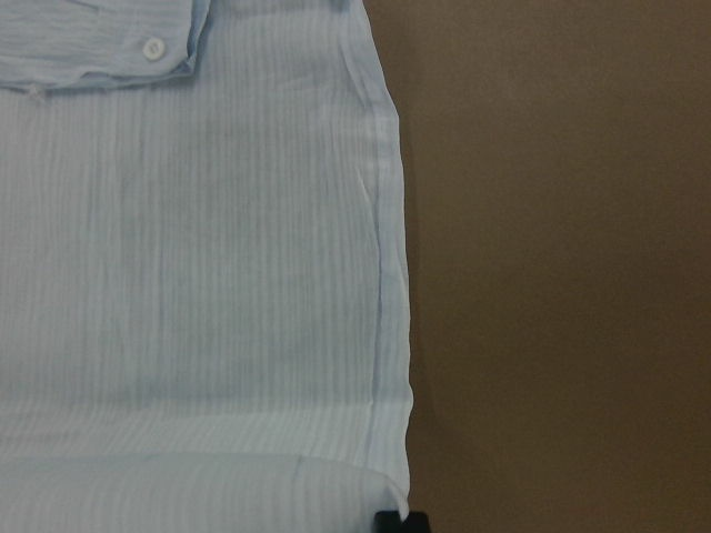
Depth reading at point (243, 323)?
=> Its depth is about 0.263 m.
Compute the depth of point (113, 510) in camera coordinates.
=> 0.185 m or so.
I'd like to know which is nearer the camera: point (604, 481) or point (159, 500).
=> Point (159, 500) is closer to the camera.
